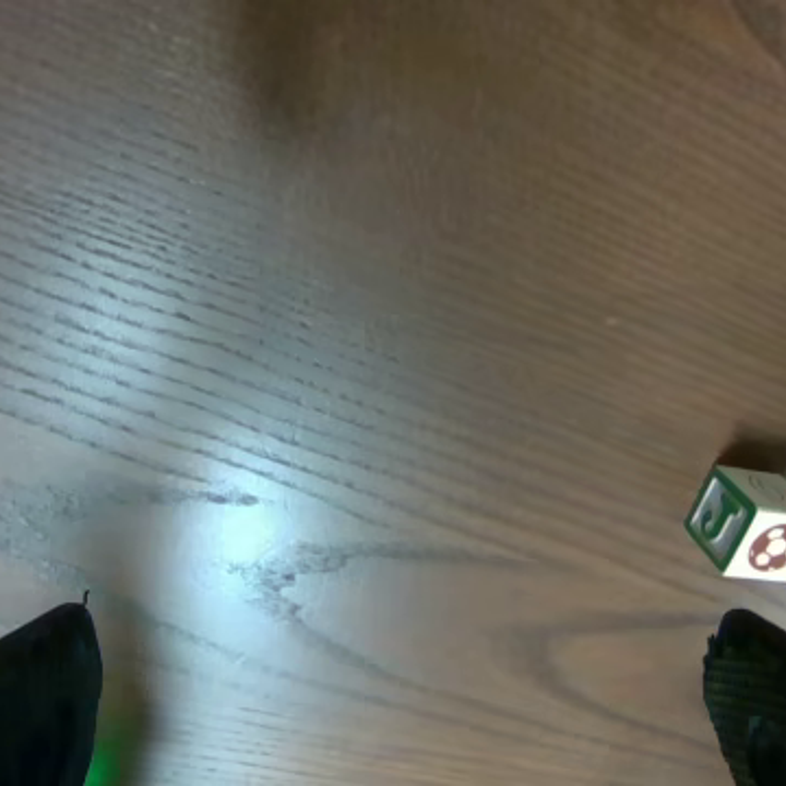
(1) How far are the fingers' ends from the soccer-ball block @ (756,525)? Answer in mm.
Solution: 189
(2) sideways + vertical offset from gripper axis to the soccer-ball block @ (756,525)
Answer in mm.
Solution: right by 120 and down by 73
